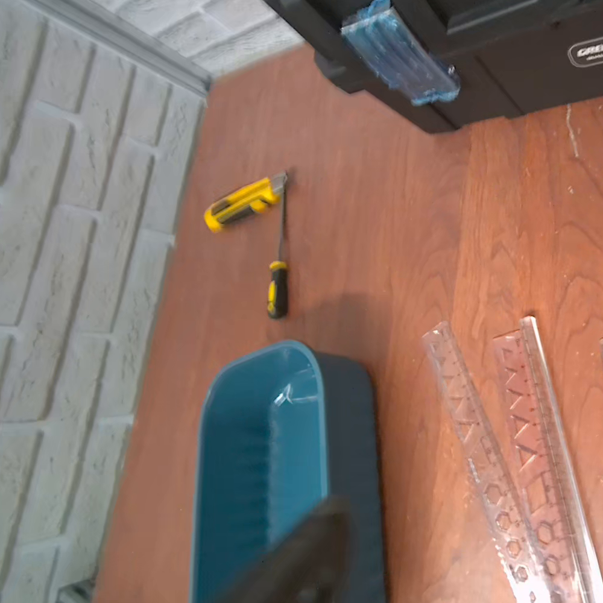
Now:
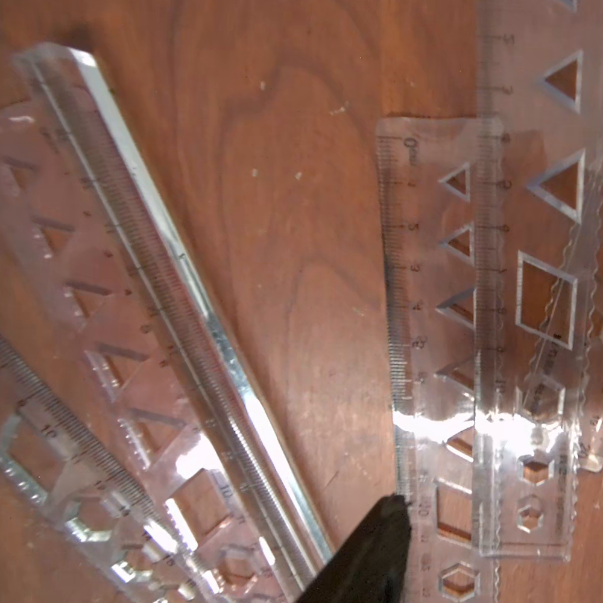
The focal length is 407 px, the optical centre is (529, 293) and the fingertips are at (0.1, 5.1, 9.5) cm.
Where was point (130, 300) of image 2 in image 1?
[533, 423]
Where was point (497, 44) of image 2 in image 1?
out of view
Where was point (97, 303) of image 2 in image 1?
[523, 426]
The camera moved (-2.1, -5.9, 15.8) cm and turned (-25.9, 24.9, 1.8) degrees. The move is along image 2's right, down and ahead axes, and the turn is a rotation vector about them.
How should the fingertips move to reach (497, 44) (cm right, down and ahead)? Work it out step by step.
Match in image 1: out of view, so can't triangulate
Estimated depth ≈ 9.5 cm
Right of the camera ≈ -0.8 cm
Down from the camera ≈ -5.4 cm
Offset = (right, down, depth) - fingertips = (-0.8, -5.4, 9.5) - (0.1, 5.1, 9.5) = (-0.9, -10.5, 0.0) cm
Between the fingers? no
